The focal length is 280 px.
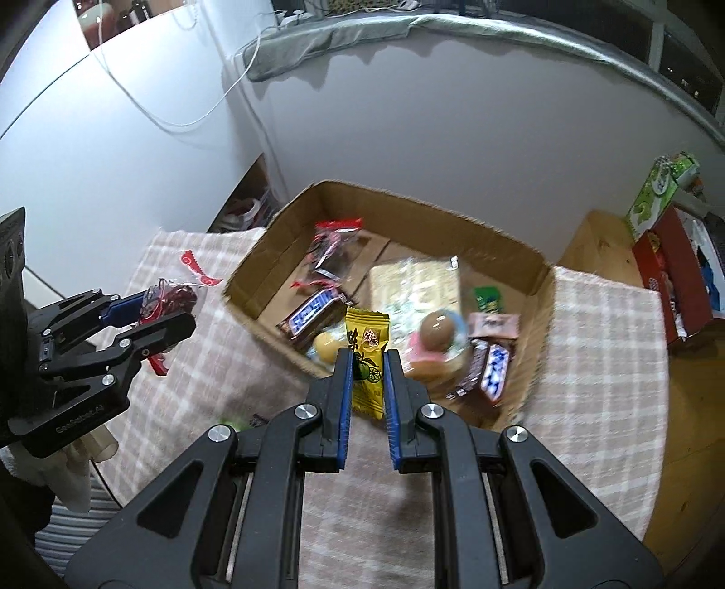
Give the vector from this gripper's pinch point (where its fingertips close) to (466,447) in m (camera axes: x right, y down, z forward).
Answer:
(0.026, 0.006, -0.067)

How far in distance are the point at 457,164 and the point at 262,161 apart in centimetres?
55.1

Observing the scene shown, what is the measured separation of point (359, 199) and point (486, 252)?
13.8 centimetres

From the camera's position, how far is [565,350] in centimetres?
21.1

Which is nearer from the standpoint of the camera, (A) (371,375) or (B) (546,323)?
(A) (371,375)

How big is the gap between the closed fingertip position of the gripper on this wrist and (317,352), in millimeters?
117

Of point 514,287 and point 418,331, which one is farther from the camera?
point 514,287

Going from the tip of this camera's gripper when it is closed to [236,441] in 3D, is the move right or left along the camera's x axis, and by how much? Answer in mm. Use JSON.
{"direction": "left", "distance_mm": 38}

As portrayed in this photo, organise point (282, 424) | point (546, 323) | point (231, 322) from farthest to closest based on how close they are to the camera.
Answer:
point (231, 322), point (546, 323), point (282, 424)

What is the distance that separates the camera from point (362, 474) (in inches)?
7.61

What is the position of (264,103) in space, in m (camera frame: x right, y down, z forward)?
(-0.252, -0.466, 0.568)

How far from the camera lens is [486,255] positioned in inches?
9.42

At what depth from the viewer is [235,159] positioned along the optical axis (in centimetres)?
61.6

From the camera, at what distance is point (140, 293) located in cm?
14.1

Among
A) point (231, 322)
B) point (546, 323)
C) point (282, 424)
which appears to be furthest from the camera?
point (231, 322)

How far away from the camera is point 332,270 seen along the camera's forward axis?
0.880 ft

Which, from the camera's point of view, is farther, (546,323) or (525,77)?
(525,77)

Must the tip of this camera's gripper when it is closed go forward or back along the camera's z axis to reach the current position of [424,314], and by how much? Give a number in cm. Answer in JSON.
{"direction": "forward", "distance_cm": 8.3}

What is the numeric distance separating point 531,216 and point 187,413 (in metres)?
0.864

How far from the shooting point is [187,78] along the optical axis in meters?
0.381

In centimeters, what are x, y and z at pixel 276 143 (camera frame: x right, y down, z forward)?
(-24.4, -40.0, 68.2)

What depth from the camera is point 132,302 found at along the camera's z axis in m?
0.136

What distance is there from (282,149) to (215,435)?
787 mm

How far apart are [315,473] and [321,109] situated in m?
0.693

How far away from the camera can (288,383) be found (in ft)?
0.801

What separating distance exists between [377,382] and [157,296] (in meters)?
0.142

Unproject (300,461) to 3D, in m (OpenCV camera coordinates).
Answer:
(-0.018, 0.049, 0.065)
